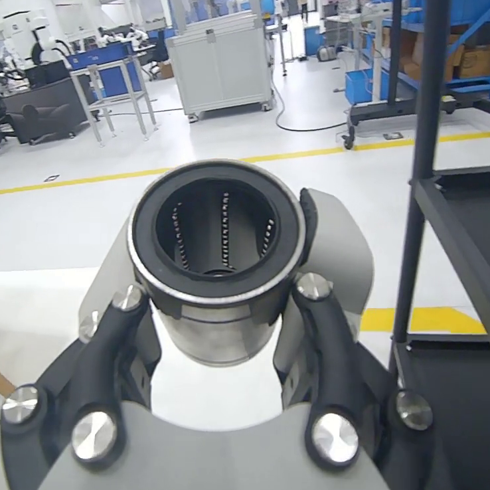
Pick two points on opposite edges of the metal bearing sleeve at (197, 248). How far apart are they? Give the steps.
Actual span ≈ 5.2 cm
Edge pixels: (130, 215), (288, 294)
Span in pixels = √((288 - 130)² + (294 - 215)²) = 177 px
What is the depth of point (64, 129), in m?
3.64
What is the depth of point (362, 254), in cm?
9.3
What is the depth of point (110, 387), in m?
0.07
